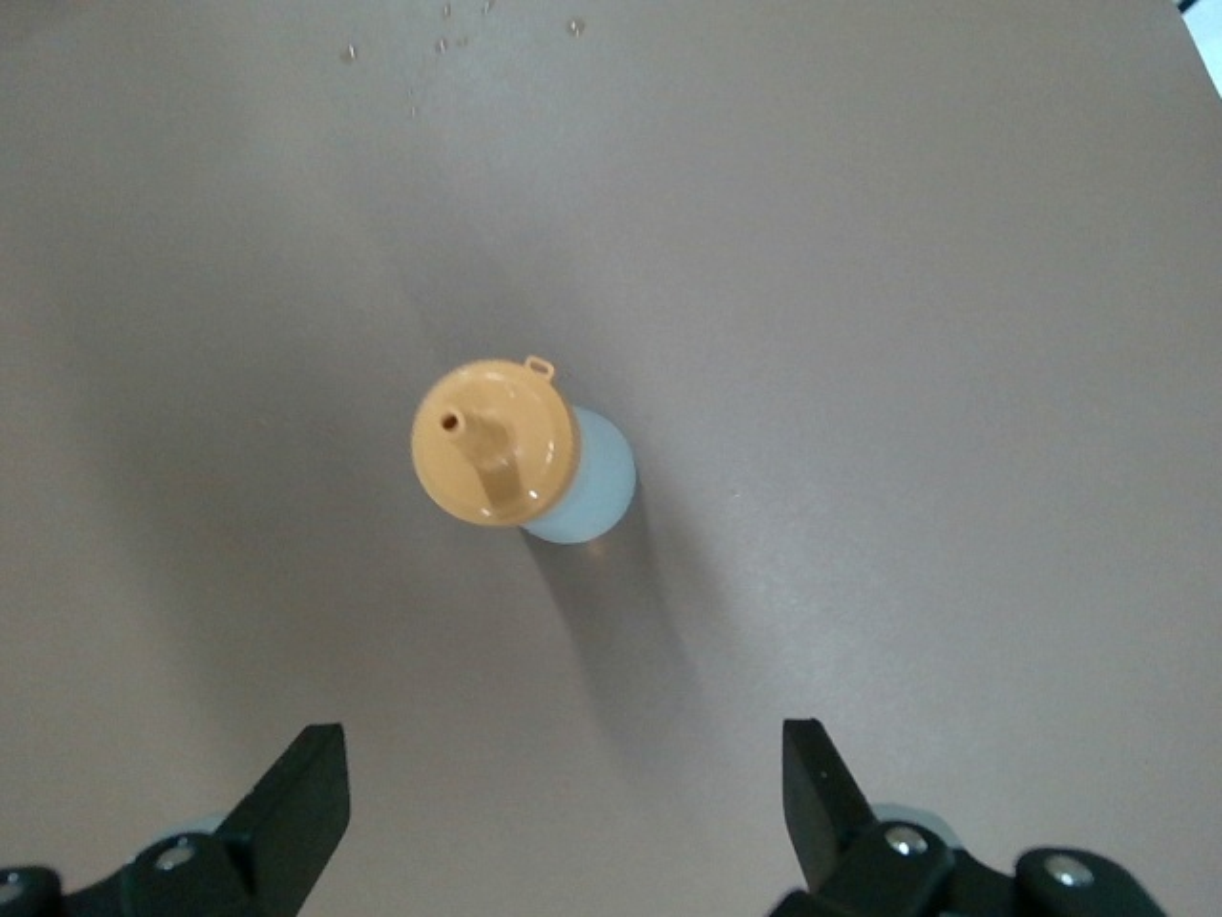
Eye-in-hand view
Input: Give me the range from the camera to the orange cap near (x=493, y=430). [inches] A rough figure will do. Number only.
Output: 9
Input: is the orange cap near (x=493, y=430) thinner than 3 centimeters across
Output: No
